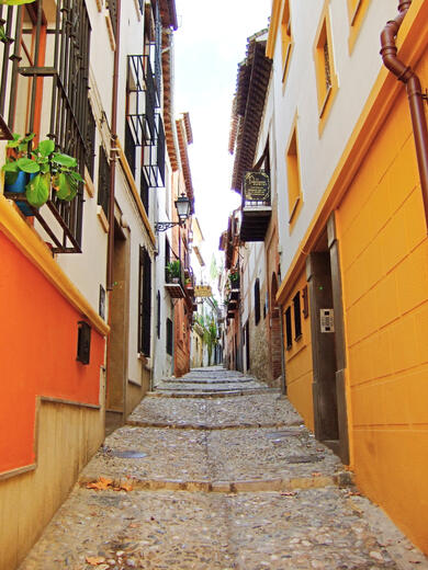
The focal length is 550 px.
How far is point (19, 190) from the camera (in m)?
3.387
